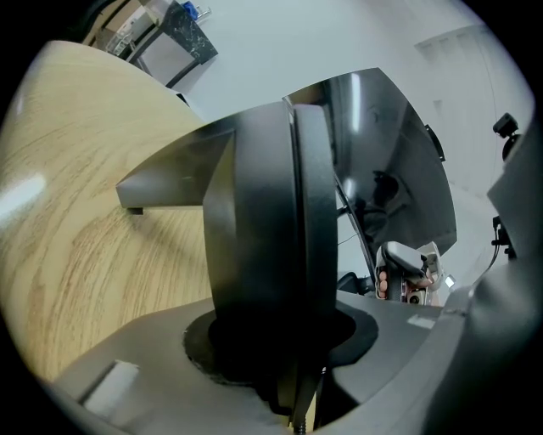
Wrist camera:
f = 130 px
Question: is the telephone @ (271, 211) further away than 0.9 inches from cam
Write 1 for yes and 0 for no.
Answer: 1

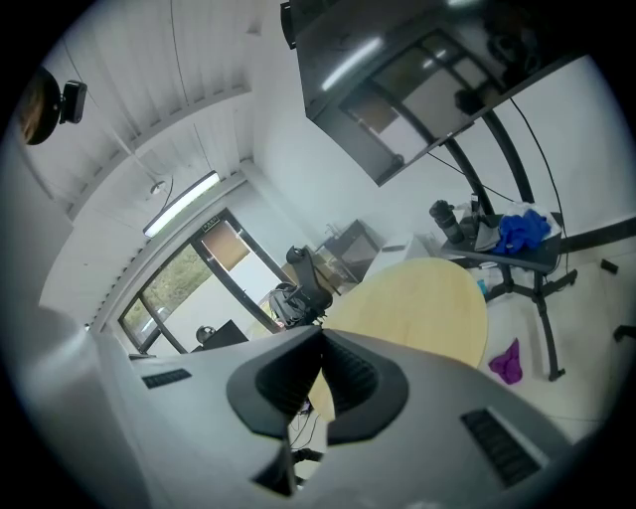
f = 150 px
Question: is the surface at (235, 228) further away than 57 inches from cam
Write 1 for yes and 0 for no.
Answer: 1

